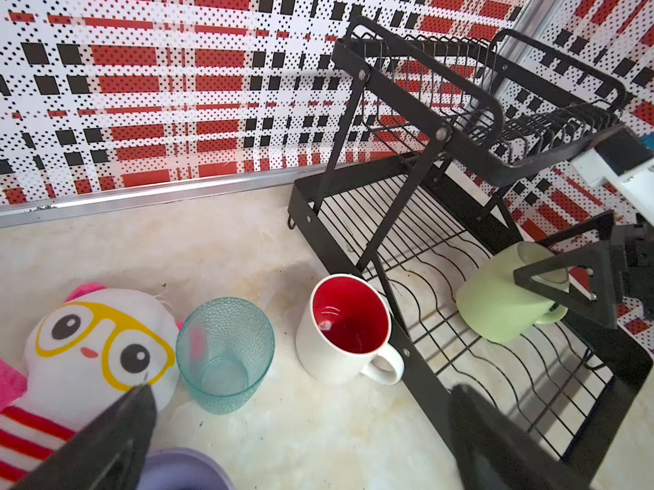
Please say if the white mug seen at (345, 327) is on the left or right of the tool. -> The white mug seen at (345, 327) lies to the gripper's right.
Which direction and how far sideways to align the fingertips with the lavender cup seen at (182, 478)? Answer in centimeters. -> Lining my fingers up with the lavender cup seen at (182, 478) takes a sideways move of 8 centimeters left.
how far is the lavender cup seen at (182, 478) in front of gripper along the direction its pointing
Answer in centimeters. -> To be level with the lavender cup seen at (182, 478), the gripper must still advance 5 centimeters.
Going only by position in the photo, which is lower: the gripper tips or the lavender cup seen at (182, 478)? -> In the photo, the lavender cup seen at (182, 478) appears lower than the gripper tips.
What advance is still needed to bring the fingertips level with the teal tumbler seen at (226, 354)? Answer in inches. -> Moving straight along its axis, the tool tip reaches the level of the teal tumbler seen at (226, 354) after 7 inches.
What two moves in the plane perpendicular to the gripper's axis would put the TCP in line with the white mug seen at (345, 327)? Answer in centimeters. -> Aligning the claw with the white mug seen at (345, 327) in gripper coordinates takes 6 centimeters right and 18 centimeters down.
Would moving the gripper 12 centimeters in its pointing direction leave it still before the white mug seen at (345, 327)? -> yep
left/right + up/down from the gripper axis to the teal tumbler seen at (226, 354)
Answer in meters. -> In the tool frame, pointing the fingers straight at the teal tumbler seen at (226, 354) calls for a shift of 0.08 meters left and 0.17 meters down.
